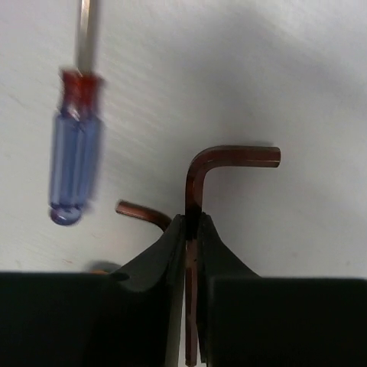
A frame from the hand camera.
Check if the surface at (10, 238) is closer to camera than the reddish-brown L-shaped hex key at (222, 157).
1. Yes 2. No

2.

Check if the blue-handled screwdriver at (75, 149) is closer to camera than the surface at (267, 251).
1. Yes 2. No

1.

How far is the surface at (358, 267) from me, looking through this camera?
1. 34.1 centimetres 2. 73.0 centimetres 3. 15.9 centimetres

3.

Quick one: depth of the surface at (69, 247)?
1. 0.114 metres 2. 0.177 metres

2.

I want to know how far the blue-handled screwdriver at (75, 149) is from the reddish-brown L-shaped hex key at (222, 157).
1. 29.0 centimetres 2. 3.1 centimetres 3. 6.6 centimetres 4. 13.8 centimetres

3.

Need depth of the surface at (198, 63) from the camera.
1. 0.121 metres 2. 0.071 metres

1.

